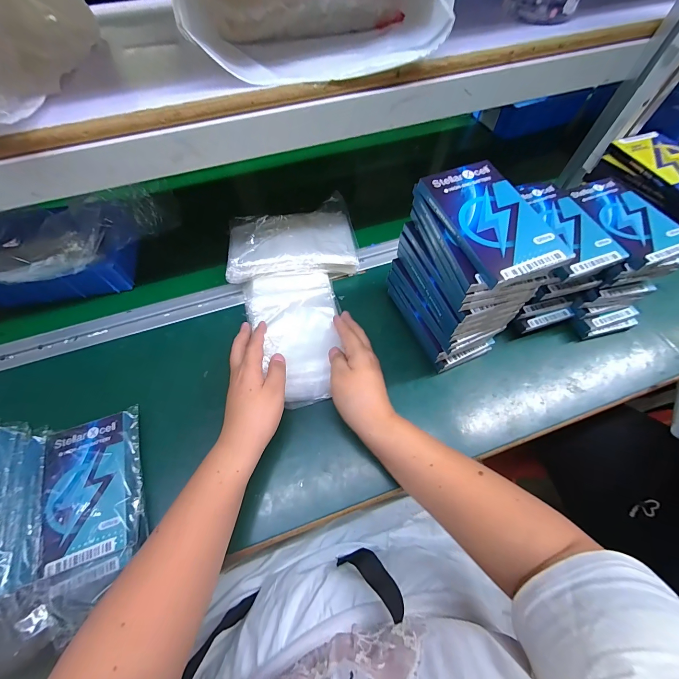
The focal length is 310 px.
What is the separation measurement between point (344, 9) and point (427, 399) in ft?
1.412

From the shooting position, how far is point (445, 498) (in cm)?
27.6

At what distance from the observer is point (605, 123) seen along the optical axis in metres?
0.421

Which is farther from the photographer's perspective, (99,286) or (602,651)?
(99,286)

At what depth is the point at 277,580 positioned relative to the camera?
351 millimetres

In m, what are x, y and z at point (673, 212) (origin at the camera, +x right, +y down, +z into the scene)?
(0.410, -0.157, 0.377)

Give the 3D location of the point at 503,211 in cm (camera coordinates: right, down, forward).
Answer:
(14.9, -11.6, 27.9)

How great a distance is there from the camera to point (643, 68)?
0.367 m

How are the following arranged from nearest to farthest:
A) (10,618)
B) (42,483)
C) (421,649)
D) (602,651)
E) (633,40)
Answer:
(602,651), (421,649), (10,618), (42,483), (633,40)

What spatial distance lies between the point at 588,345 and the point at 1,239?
0.730 meters

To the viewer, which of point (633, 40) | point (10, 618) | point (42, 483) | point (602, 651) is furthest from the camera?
point (633, 40)

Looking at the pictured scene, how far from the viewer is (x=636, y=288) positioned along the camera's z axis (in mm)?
377

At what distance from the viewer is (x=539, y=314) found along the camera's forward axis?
40.0 centimetres

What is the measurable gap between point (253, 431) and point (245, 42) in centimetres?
39.8

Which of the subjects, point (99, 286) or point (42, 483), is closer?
point (42, 483)

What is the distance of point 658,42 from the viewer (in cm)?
35.0

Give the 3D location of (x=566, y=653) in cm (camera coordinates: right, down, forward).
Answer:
(12.5, 17.3, 16.9)

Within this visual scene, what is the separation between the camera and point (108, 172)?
11.38 inches

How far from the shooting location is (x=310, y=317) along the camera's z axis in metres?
0.404

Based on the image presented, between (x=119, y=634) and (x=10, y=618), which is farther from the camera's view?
(x=10, y=618)

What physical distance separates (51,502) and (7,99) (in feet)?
1.157

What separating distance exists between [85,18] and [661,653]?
26.98 inches

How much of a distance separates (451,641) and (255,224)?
0.495 metres
